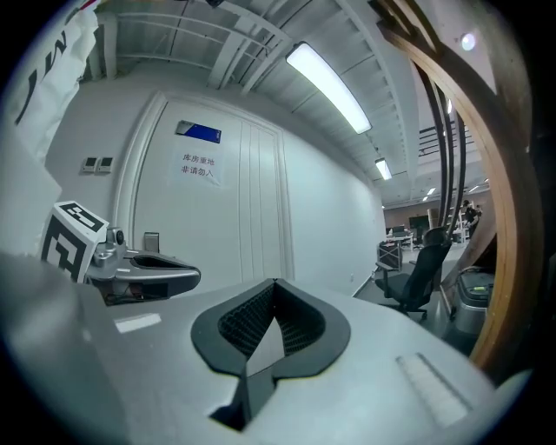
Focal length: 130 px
What's the range from the camera to point x=303, y=189 in m? Round it. -> 1.2 m
What's the depth to point x=301, y=270 in m? Round it. -> 1.0 m
Which is farther from the spot the photo was taken from, point x=219, y=211 or point x=324, y=275? -> point x=324, y=275
Along the viewing direction, how far away is point x=295, y=150 in m? Round it. -> 1.2 m
I want the one farther from the camera, point x=360, y=226 or point x=373, y=253. -> point x=373, y=253
distance from point x=324, y=275 to point x=219, y=211 in m? Round it. -> 1.1 m
